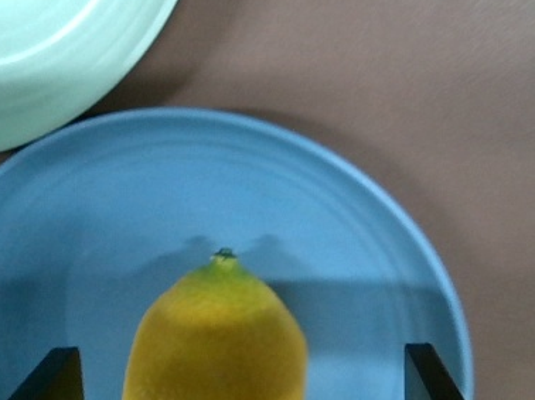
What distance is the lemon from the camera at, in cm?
It's about 15.6 centimetres away.

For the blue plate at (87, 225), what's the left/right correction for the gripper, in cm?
Roughly 6.0 centimetres left.

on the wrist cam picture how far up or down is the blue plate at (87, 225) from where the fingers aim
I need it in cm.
2.9 centimetres up.

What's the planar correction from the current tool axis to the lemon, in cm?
Slide 0.8 centimetres left and 0.1 centimetres down.

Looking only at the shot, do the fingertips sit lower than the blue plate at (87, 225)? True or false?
True.

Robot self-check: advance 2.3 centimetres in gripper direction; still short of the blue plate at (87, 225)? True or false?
true

